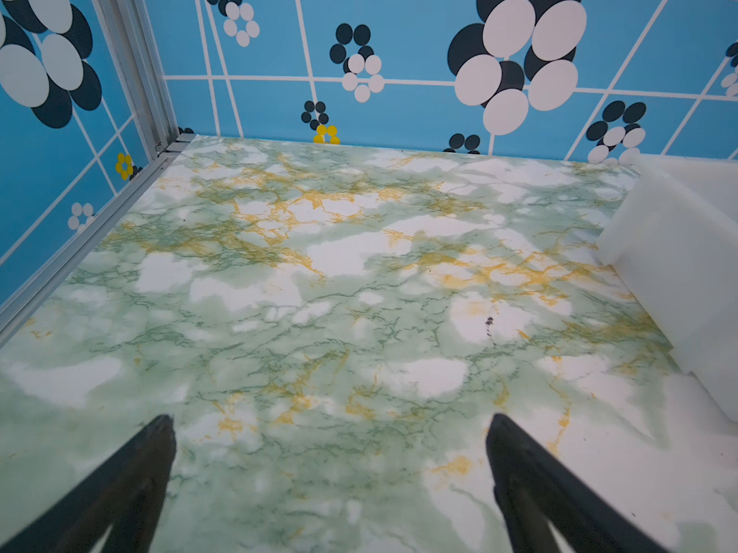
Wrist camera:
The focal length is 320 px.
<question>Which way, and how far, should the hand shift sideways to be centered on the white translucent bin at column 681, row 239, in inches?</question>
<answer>Right: 9.3 in.</answer>
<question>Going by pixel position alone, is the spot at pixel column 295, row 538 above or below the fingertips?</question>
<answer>Below.</answer>
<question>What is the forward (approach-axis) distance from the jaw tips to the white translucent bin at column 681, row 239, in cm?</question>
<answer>12.6 cm.</answer>
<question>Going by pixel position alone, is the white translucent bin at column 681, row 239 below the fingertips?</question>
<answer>No.</answer>
